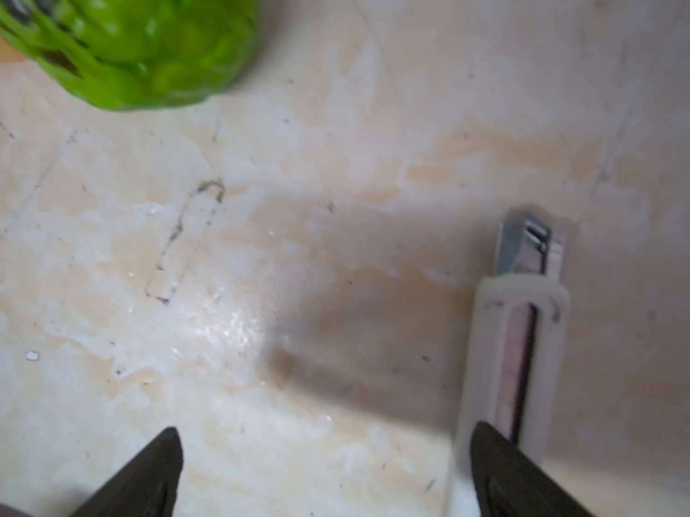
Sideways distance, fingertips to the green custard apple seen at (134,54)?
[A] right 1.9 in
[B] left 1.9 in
[B]
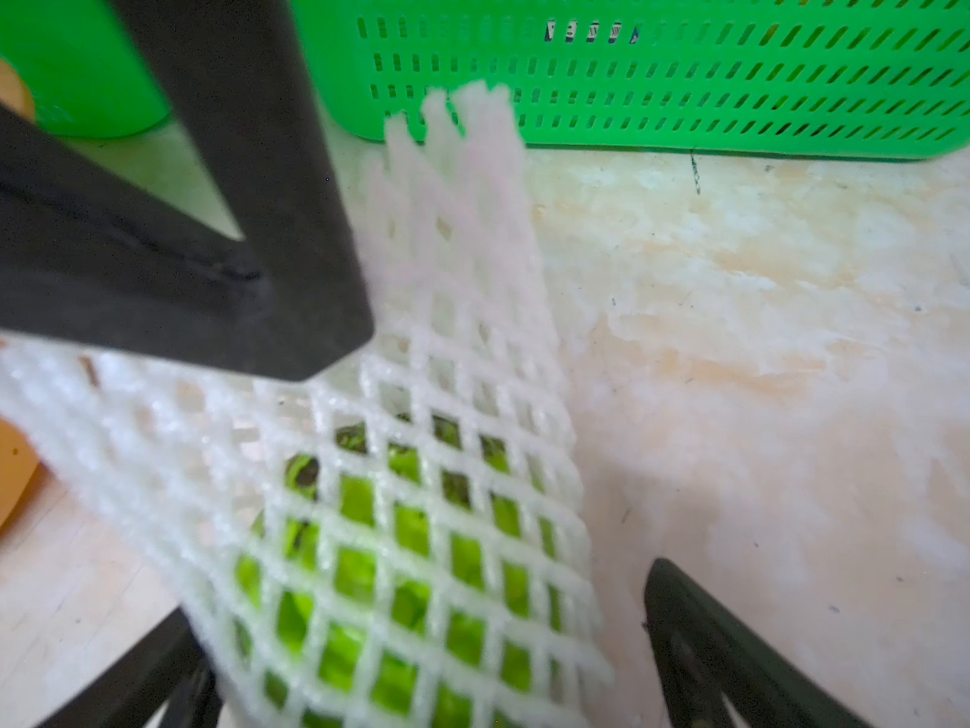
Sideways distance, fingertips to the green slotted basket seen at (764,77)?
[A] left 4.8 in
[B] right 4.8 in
[B]
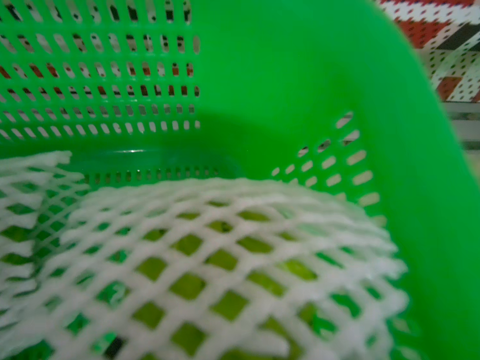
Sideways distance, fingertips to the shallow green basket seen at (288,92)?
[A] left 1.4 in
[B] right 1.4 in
[B]
